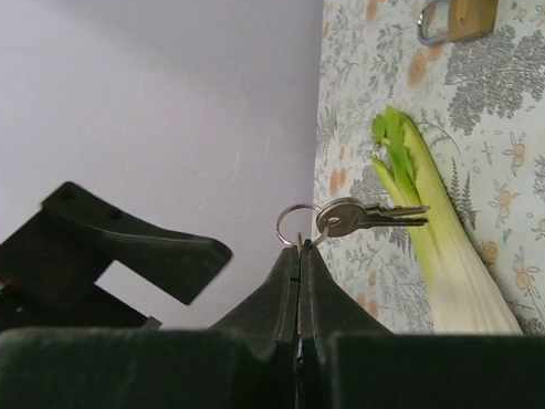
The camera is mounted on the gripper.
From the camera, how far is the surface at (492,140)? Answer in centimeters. Maybe 32.2 cm.
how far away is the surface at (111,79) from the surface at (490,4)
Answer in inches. roughly 26.3 in
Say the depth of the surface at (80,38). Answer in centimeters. That's 79.4 cm.
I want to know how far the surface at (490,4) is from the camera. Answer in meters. It's roughly 0.322 m from the lens.
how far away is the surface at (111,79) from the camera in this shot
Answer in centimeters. Approximately 80.3 cm.
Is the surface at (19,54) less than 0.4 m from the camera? no
